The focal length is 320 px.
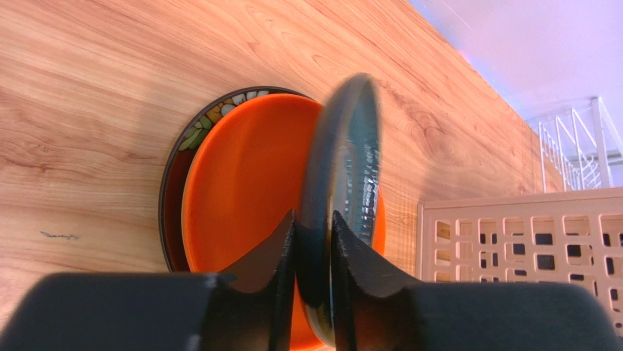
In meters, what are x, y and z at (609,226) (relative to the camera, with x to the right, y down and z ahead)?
(0.200, 0.033, 0.213)

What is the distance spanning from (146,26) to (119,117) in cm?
5.6

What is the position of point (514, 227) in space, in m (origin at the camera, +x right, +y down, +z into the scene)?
(0.163, 0.041, 0.258)

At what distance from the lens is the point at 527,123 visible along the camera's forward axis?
623mm

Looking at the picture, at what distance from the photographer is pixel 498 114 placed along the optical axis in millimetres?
522

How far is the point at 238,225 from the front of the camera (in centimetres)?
16.5

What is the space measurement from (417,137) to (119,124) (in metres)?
0.282

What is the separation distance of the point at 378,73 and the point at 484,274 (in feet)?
0.680

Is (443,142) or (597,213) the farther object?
(443,142)

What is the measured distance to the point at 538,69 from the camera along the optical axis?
1.603 feet

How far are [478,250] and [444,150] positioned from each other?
0.146m

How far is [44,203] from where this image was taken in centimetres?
13.7

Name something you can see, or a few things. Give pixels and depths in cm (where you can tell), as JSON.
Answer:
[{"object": "dark red floral plate", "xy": [182, 142], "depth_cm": 15.3}, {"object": "dark grey-teal plate", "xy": [344, 168]}, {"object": "orange plate", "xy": [248, 190], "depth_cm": 17.3}]

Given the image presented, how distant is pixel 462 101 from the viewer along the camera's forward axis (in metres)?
0.435

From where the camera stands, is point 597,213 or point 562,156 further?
point 562,156

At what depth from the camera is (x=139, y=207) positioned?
0.526ft

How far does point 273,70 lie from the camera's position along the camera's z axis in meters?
0.228

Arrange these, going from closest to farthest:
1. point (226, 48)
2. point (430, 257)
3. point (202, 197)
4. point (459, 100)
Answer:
point (202, 197) < point (226, 48) < point (430, 257) < point (459, 100)
